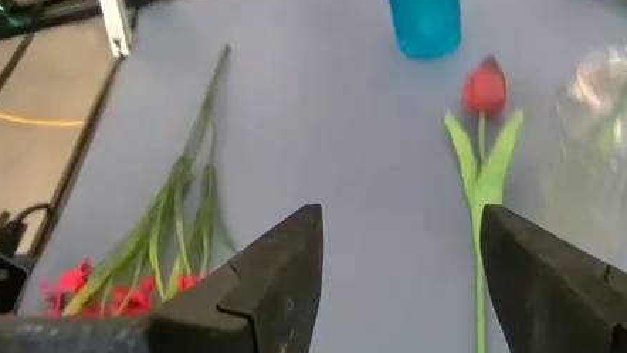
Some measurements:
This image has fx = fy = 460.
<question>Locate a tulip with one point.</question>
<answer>x=483, y=90</answer>
